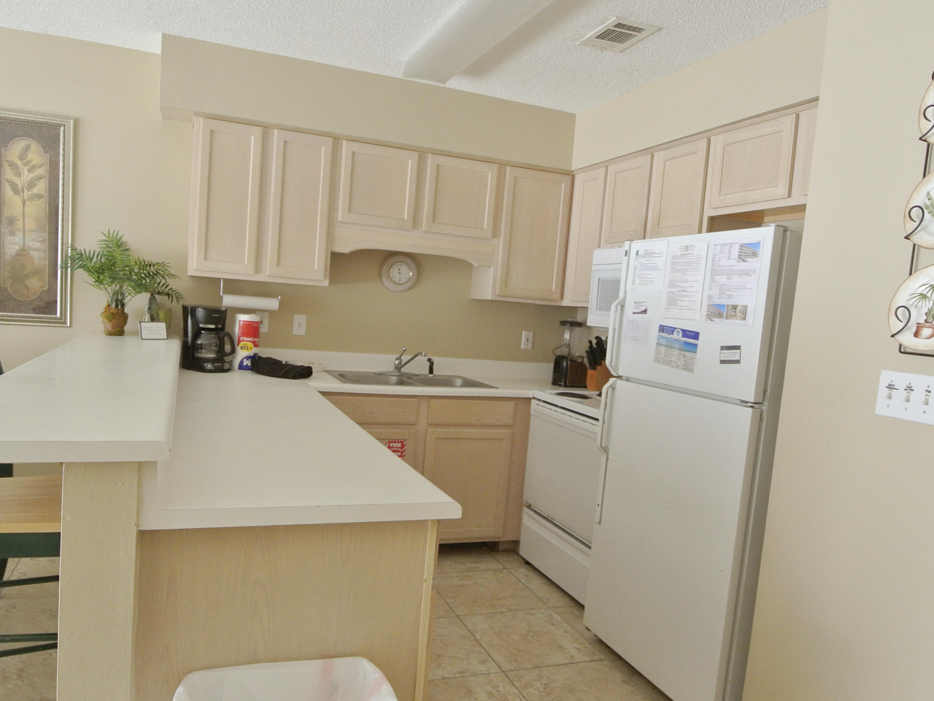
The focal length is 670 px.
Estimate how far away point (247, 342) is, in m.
3.40
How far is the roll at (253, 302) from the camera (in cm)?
344.9
